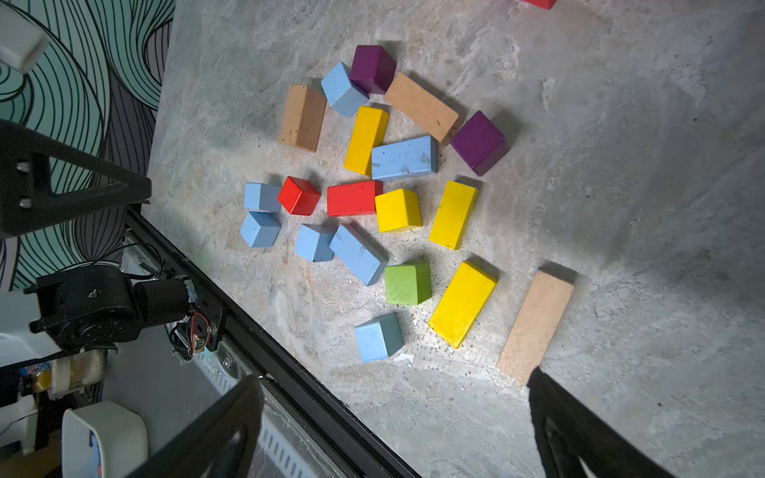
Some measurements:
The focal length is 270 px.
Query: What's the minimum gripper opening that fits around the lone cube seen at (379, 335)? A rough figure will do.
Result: The lone cube seen at (379, 335) is approximately 4 centimetres in width.
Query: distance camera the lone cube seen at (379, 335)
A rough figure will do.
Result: The estimated depth of the lone cube seen at (379, 335) from the camera is 24 centimetres.
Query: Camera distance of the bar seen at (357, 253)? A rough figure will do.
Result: From the viewpoint of this photo, the bar seen at (357, 253) is 26 centimetres away.
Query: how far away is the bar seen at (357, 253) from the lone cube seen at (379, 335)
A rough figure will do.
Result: As the crow flies, the lone cube seen at (379, 335) to the bar seen at (357, 253) is 7 centimetres.
